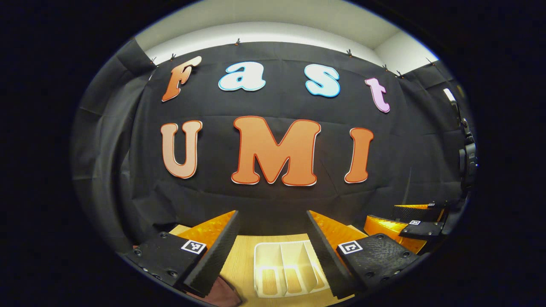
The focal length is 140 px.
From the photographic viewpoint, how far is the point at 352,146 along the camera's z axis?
0.576 metres

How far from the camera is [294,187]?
575 millimetres

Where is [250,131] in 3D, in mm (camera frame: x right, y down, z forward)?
(-90, -114, 546)

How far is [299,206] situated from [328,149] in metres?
0.329

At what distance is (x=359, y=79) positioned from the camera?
56.3 centimetres

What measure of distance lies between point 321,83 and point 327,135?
312mm

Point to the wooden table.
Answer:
[243, 260]

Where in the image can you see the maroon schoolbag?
(222, 293)

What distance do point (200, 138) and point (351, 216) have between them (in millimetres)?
905

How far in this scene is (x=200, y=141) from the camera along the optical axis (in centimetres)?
55.1

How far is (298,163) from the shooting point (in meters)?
0.558

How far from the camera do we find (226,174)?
561mm

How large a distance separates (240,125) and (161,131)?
47.0cm

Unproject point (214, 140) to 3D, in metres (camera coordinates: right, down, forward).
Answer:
(-0.253, -0.073, 0.554)

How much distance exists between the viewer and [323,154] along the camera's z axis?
1.891ft

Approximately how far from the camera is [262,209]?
0.583 m

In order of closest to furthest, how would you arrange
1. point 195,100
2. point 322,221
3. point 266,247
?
1. point 322,221
2. point 266,247
3. point 195,100

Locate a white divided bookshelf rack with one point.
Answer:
(285,273)

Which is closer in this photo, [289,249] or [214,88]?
[289,249]
